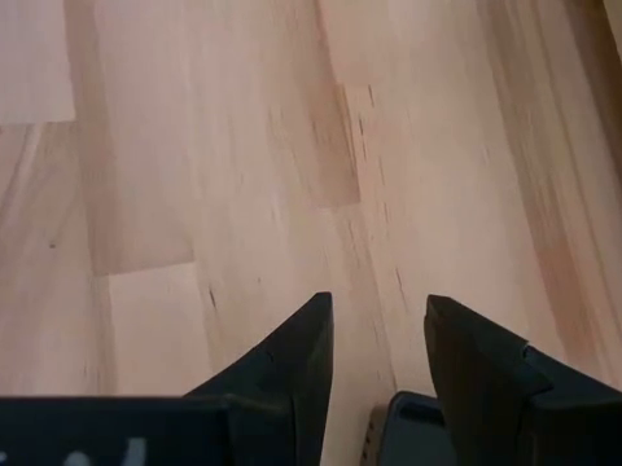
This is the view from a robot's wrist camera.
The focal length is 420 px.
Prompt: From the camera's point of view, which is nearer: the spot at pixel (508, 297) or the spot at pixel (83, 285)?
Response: the spot at pixel (83, 285)

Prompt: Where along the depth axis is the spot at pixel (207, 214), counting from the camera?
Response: 22.1 centimeters

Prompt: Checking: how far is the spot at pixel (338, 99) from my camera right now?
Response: 24.8 centimeters

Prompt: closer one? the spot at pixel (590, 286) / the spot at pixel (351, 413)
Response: the spot at pixel (351, 413)

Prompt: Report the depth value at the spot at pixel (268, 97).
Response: 23.9 centimeters

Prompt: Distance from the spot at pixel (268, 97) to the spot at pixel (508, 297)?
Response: 18.4 centimeters

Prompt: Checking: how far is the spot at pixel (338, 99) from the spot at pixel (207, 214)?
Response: 10.2 centimeters

